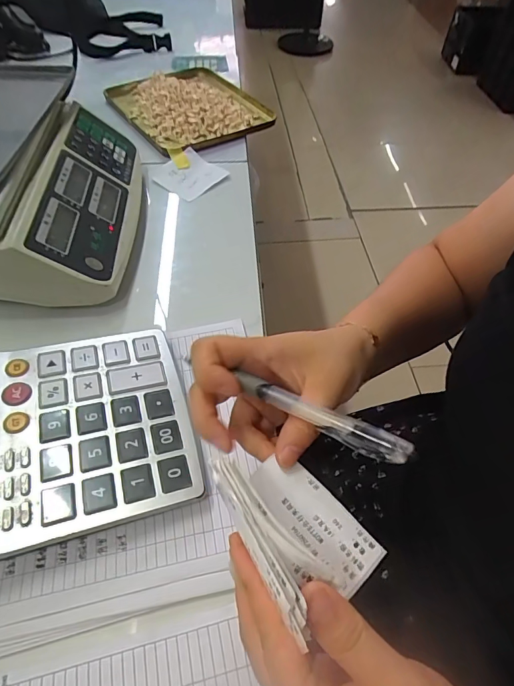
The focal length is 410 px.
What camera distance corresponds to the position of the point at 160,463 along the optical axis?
294 mm

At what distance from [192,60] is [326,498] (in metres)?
0.863

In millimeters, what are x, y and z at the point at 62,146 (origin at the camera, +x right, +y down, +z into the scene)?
(-212, -215, 449)

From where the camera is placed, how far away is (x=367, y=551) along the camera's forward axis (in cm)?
20.3

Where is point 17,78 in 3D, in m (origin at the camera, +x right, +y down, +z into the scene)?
(-0.303, -0.334, 0.519)

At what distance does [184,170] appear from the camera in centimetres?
57.4

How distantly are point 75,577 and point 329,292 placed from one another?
166.7 cm

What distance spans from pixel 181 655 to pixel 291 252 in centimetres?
156.2

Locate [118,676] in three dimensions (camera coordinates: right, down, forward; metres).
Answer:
(-0.081, 0.195, 0.240)

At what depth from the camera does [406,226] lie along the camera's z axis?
189.9cm

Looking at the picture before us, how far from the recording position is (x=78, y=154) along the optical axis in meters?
0.465

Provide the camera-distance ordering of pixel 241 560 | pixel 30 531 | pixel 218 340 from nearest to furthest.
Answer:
pixel 241 560 < pixel 218 340 < pixel 30 531

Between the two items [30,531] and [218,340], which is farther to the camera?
[30,531]

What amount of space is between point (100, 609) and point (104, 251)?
30.7 centimetres

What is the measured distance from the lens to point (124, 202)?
474mm

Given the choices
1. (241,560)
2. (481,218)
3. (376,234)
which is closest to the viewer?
(241,560)

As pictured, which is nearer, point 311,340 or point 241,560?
point 241,560

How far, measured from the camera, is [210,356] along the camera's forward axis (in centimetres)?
21.8

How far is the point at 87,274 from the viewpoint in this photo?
382 millimetres

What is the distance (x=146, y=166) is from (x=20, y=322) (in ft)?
0.946

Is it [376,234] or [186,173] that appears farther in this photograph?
[376,234]

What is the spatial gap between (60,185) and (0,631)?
14.91 inches

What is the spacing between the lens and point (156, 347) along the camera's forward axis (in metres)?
0.358
